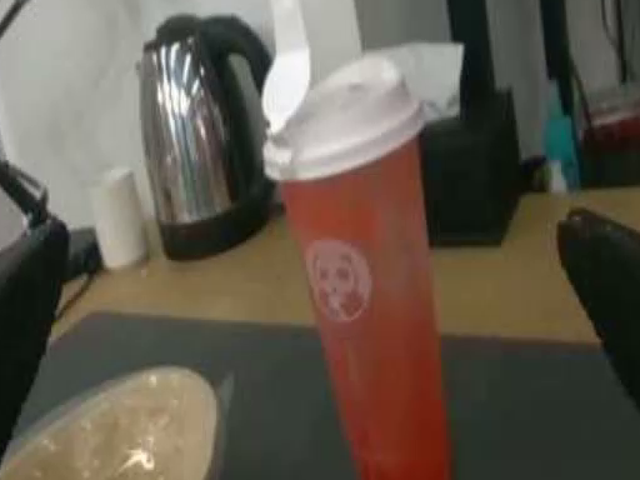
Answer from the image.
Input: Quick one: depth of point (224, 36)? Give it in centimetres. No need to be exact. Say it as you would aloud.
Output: seventy-seven centimetres
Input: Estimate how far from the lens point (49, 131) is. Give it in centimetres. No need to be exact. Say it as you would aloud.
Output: one hundred sixteen centimetres
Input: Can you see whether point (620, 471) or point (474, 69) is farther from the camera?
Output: point (474, 69)
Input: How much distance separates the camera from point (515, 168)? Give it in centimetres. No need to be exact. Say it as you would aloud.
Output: seventy centimetres
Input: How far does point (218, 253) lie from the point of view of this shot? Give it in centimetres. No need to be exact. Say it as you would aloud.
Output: eighty-two centimetres
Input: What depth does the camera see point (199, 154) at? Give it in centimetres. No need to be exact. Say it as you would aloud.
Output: seventy-nine centimetres
